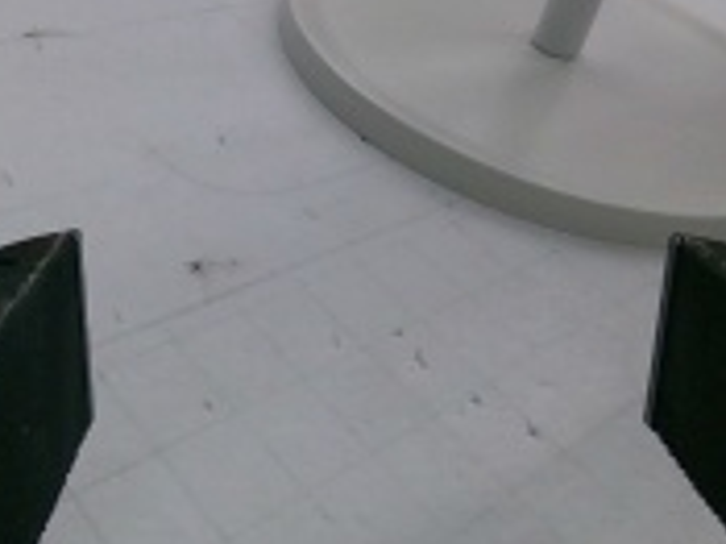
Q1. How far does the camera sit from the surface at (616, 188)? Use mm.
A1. It's 285 millimeters away.

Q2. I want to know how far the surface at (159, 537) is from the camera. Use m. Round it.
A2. Its depth is about 0.17 meters.

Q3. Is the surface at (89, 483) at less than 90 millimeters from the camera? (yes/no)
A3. no

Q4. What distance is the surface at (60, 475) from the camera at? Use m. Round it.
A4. It's about 0.09 meters away.

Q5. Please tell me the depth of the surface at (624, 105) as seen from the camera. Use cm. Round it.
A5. 33 centimeters or so.

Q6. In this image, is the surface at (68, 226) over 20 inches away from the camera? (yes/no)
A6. no

